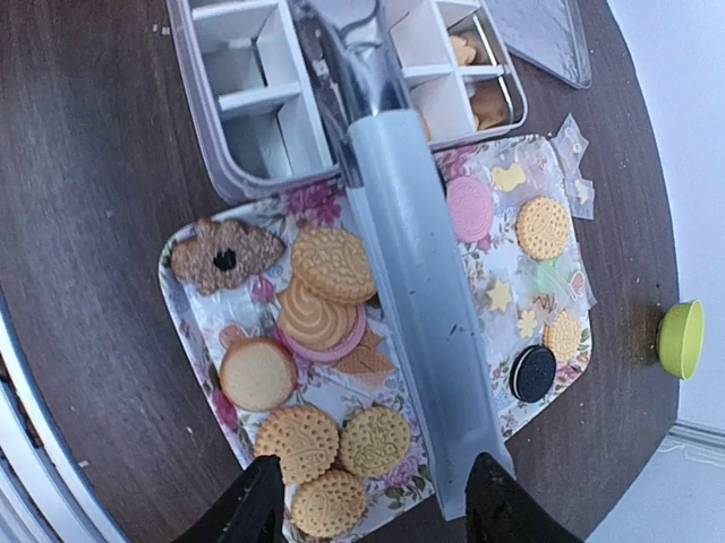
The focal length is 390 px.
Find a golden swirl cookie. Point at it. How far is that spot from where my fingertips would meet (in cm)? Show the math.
Where the fingertips would meet: at (374, 473), depth ≈ 9.2 cm
Golden swirl cookie: at (313, 321), depth ≈ 18.4 cm
Forward = object depth − fingertip depth = 18.4 − 9.2 = 9.2 cm
Right of the fingertips ≈ -2.8 cm
Down from the fingertips ≈ -2.9 cm
Distance = √(forward² + right² + down²) = √(9.2² + (-2.8)² + (-2.9)²) = 10.0 cm
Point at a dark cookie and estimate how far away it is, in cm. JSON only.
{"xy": [230, 251], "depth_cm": 17.3}
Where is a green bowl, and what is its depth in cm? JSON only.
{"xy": [681, 336], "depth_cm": 36.6}
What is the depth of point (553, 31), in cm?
31.4
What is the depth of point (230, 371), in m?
0.18
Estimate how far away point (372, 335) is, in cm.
21.7
